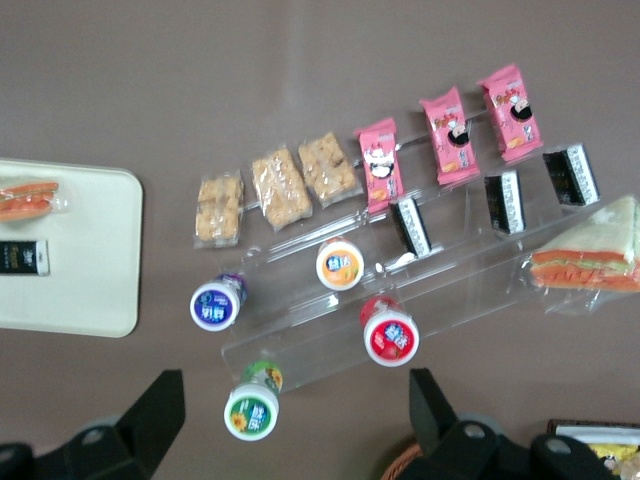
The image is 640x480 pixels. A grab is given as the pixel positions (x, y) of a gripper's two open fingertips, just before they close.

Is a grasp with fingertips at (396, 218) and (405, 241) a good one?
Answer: No

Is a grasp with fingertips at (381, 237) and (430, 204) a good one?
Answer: Yes

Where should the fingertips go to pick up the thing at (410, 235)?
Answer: [[389, 233], [426, 219]]

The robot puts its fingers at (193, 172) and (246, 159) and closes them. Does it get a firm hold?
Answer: No

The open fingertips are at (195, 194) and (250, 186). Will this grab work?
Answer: Yes

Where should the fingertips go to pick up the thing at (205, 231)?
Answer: [[194, 209], [248, 210]]

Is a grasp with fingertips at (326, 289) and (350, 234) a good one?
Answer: Yes

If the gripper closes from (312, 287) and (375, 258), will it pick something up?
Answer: Yes

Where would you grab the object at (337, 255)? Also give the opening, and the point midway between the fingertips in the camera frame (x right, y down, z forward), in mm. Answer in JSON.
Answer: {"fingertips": [[309, 271], [368, 254]], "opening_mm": 75, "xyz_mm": [18, 27, 473]}

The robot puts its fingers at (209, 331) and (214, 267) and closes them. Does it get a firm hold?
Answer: Yes

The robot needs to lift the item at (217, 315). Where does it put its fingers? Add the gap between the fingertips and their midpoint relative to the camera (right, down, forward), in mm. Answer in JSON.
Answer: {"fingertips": [[198, 278], [243, 322]], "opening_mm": 78, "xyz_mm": [-128, 75, 476]}

